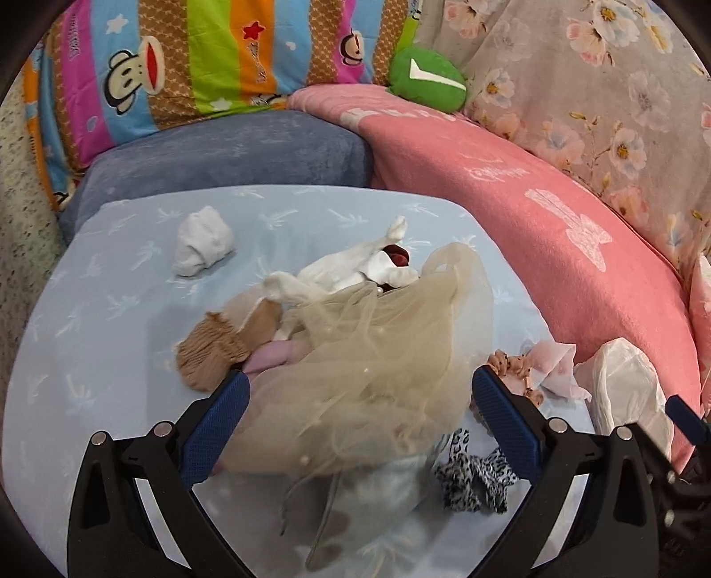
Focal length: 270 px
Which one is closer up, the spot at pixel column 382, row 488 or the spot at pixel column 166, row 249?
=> spot at pixel column 382, row 488
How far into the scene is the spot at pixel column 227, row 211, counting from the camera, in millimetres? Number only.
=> 313
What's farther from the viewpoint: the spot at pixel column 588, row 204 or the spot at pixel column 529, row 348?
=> spot at pixel column 588, row 204
